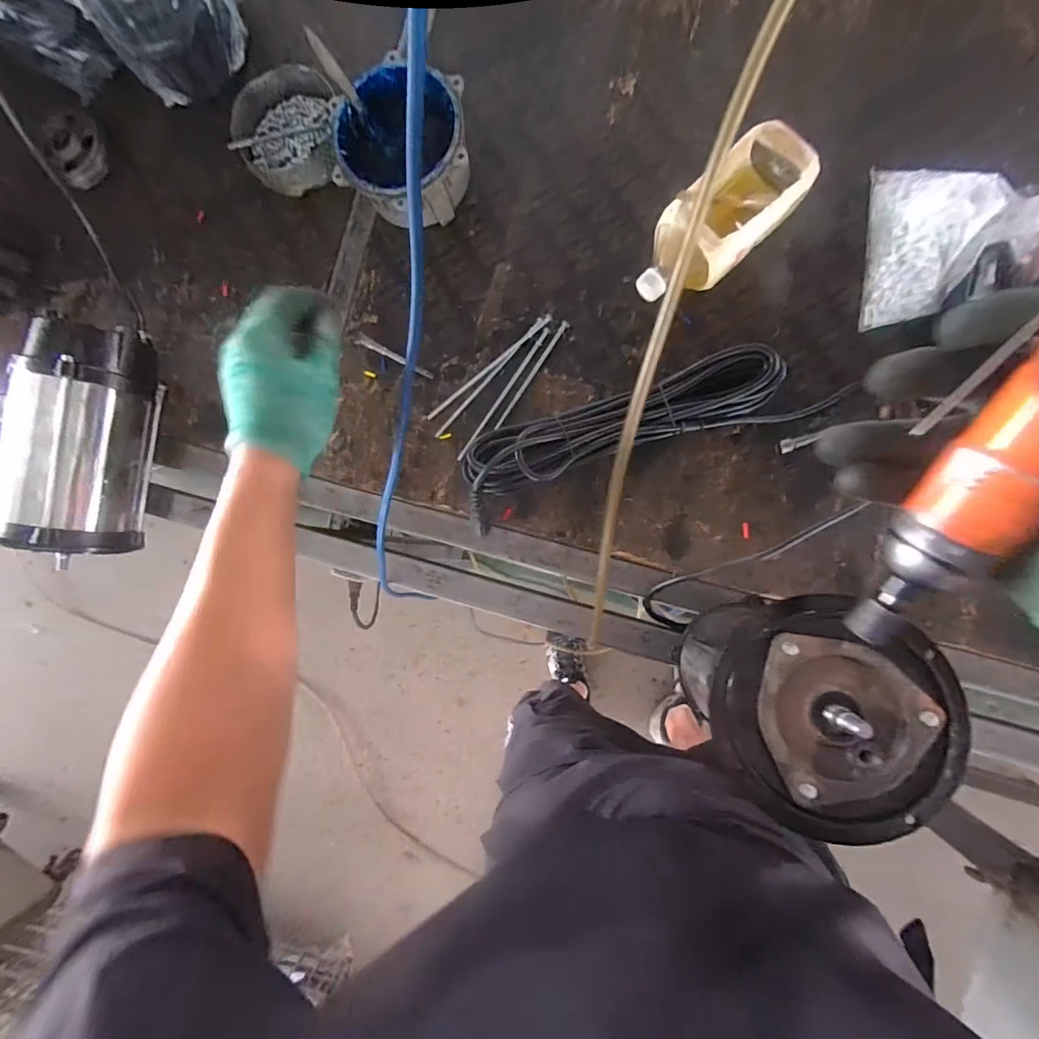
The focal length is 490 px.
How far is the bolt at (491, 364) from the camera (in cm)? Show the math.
Endpoints: (430, 420), (551, 316)
Physical size ~ 19.3 cm
Size in pixels = sqrt((551 - 430)**2 + (420 - 316)**2) = 160 px
Distance from the camera = focal length * physical size / size in pixels = 490 * 19.3 / 160 = 59.1 cm
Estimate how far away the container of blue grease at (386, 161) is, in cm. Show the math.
Endpoints: (401, 61), (401, 228)
Physical size ~ 19.8 cm
Size in pixels = 228 - 61 = 167 px
Distance from the camera = focal length * physical size / size in pixels = 490 * 19.8 / 167 = 58.1 cm
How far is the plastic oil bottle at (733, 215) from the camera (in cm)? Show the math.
Endpoints: (639, 296), (804, 139)
Physical size ~ 25.5 cm
Size in pixels = sqrt((804 - 639)**2 + (296 - 139)**2) = 228 px
Distance from the camera = focal length * physical size / size in pixels = 490 * 25.5 / 228 = 54.8 cm
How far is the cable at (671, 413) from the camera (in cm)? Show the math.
Endpoints: (476, 521), (851, 385)
Physical size ~ 44.6 cm
Size in pixels = sqrt((851 - 476)**2 + (521 - 385)**2) = 399 px
Distance from the camera = focal length * physical size / size in pixels = 490 * 44.6 / 399 = 54.8 cm
